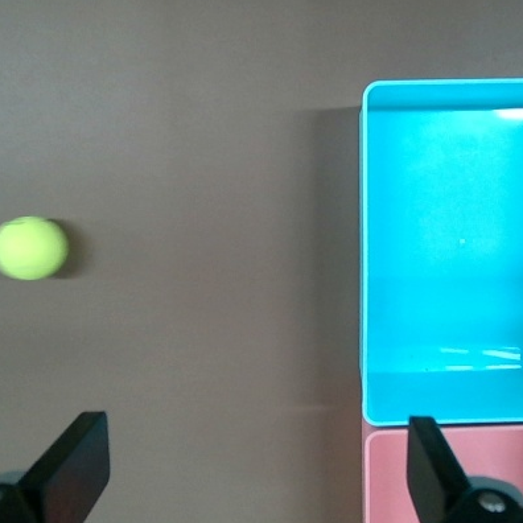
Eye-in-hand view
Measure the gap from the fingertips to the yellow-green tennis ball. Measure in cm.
44.4 centimeters

